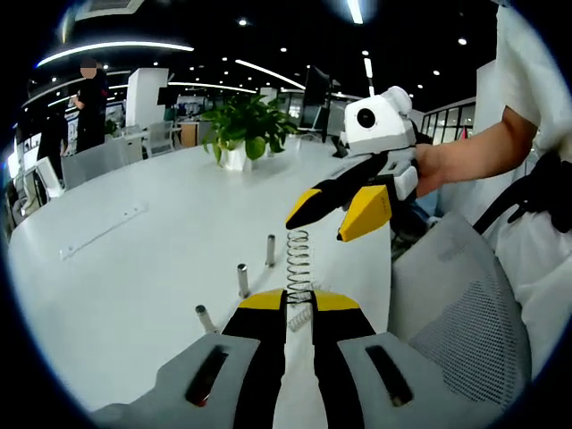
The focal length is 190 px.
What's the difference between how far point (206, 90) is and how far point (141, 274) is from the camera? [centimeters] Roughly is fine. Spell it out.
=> Four hundred fifty-seven centimetres
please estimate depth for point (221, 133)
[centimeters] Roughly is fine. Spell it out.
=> Sixty-three centimetres
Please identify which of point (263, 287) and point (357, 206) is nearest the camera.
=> Point (357, 206)
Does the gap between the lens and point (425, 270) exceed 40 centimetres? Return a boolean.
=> False
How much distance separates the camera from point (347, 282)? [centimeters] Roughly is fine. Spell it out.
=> Twenty-nine centimetres
